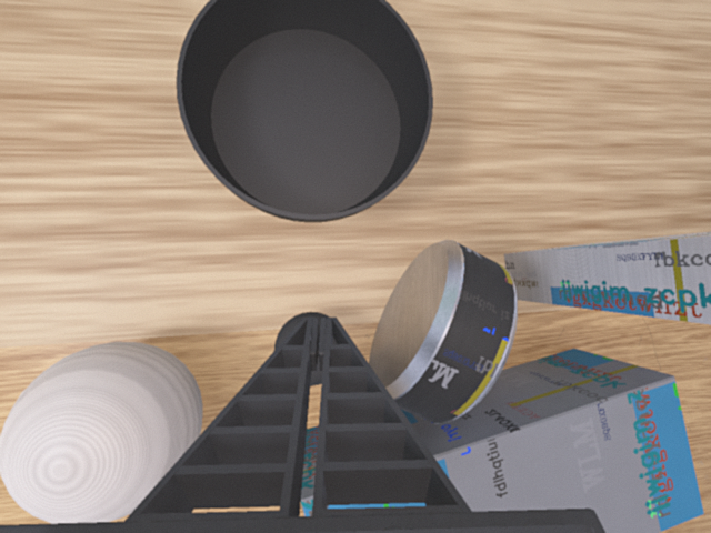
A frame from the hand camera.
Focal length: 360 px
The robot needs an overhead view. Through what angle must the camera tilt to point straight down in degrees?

9

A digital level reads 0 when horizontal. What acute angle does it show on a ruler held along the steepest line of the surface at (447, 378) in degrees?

24

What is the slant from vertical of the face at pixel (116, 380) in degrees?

40

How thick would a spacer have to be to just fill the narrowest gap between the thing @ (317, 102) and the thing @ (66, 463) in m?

0.081

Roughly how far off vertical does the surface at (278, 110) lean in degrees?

90

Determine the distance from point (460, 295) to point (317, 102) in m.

0.140

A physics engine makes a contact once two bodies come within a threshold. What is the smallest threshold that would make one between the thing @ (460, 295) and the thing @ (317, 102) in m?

0.034

